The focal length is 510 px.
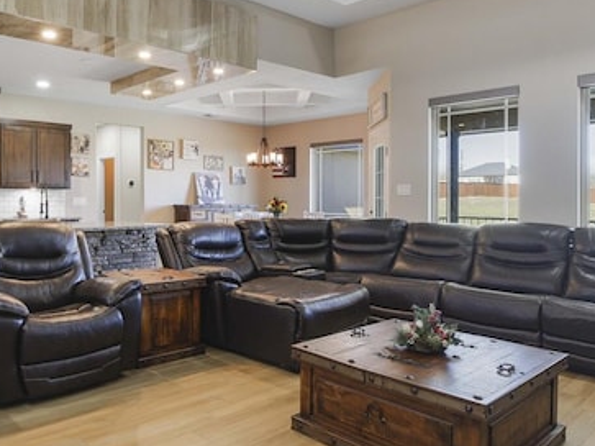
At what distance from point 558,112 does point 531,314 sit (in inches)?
74.1

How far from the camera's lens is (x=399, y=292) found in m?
4.70

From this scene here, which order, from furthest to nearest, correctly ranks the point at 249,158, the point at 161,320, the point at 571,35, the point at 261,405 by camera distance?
the point at 249,158 > the point at 571,35 > the point at 161,320 > the point at 261,405

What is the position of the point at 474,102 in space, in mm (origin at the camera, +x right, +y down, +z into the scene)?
(1780, -1246, 5358)

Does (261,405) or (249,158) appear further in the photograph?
(249,158)

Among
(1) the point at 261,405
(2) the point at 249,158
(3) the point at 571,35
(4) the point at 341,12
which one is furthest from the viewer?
(2) the point at 249,158

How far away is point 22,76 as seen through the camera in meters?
6.19

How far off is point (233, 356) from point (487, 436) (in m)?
2.23

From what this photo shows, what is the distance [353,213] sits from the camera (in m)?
8.79

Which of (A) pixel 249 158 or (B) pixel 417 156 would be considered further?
(A) pixel 249 158

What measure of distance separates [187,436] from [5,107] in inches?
260

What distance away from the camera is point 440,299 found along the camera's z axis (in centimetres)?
454

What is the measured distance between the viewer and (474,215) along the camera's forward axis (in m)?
5.59

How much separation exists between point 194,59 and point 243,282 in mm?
2117

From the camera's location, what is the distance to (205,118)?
10.00 m

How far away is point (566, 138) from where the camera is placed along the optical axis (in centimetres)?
474

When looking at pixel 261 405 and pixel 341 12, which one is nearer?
pixel 261 405

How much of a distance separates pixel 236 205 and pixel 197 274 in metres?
6.25

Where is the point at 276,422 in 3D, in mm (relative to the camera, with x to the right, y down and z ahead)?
(-136, 1114, 2956)

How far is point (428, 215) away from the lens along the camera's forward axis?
18.6 ft

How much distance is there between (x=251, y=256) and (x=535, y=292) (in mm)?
2454

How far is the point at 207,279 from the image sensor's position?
4.14m

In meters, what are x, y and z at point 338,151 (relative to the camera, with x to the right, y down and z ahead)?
(0.79, -1.47, 10.41)
